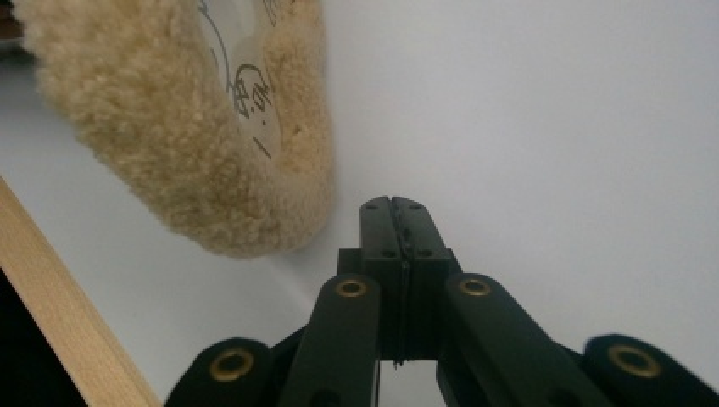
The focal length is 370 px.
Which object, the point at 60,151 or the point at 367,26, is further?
the point at 367,26

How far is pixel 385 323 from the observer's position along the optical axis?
0.08 metres

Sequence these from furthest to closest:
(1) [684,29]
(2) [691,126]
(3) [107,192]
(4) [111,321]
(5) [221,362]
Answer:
1. (1) [684,29]
2. (2) [691,126]
3. (3) [107,192]
4. (4) [111,321]
5. (5) [221,362]

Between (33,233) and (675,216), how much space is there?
0.31 metres

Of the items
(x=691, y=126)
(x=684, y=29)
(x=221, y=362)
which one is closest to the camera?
(x=221, y=362)

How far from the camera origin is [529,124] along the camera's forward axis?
8.24 inches

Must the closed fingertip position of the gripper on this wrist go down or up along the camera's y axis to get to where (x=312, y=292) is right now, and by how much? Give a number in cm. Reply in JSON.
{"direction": "down", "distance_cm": 3.2}

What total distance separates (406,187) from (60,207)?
16.6 centimetres

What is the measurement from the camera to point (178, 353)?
0.14m

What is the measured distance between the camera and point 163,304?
0.15 metres

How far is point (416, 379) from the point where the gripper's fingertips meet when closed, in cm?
6.7

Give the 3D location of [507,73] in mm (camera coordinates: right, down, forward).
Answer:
(92, -80, 228)

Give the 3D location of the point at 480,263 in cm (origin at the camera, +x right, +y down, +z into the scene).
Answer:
(5.6, 2.8, 16.8)

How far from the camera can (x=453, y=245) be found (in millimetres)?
172

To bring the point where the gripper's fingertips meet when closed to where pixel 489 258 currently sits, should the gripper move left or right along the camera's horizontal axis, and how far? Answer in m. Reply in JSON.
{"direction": "right", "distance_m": 0.051}

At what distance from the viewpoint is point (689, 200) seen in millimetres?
189

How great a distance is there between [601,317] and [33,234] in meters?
0.26

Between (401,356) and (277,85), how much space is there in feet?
0.48

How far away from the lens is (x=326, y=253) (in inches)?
6.58

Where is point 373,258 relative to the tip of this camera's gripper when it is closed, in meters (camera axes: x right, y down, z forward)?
(-0.006, 0.005, -0.033)

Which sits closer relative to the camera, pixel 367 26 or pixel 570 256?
pixel 570 256

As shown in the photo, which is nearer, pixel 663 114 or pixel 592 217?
pixel 592 217

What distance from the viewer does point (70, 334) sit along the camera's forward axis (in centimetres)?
14.7

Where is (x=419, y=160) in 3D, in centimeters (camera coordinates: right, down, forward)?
(3.2, -2.3, 19.4)

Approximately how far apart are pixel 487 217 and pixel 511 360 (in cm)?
13.4

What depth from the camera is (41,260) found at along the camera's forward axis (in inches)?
6.37

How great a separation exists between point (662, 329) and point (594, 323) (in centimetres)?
2.9
